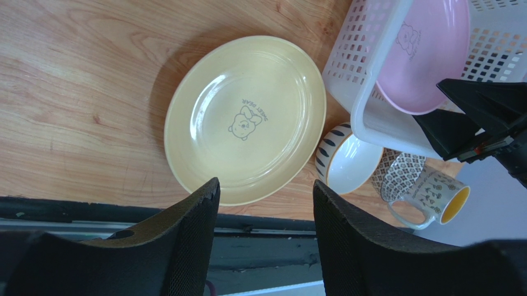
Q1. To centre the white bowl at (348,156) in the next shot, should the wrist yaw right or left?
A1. right

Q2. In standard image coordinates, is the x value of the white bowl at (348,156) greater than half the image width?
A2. yes

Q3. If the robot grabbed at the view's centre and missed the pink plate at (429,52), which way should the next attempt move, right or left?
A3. right

